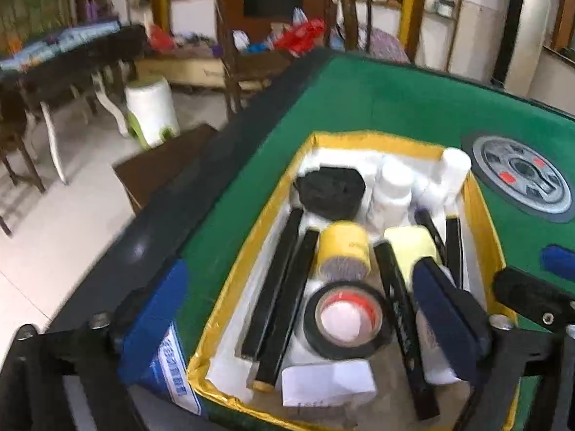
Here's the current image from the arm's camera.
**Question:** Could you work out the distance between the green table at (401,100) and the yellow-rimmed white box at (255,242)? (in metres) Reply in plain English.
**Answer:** That's roughly 0.439 m.

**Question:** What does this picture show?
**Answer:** A yellow-edged white box holding rolls of tape, black sticks, white bottles and other small items sits on a green table in a cluttered room, with dark gripper parts at the bottom of the view.

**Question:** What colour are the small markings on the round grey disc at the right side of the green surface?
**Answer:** Red

